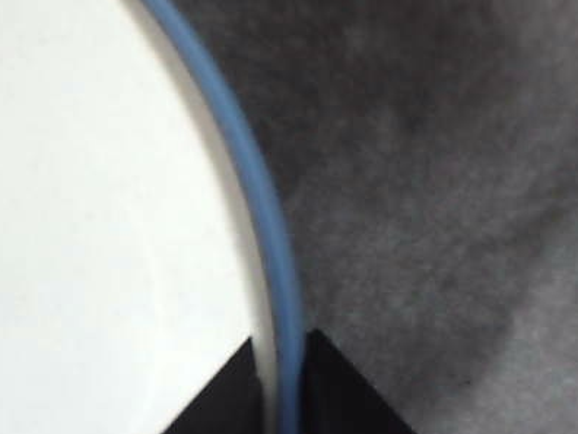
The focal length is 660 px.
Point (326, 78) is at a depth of 17.3 cm.
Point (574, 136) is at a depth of 15.1 cm.
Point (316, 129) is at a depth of 17.6 cm.
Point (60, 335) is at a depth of 16.8 cm.
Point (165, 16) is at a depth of 12.0 cm.
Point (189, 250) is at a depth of 14.6 cm.
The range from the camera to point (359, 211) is 17.3 cm.
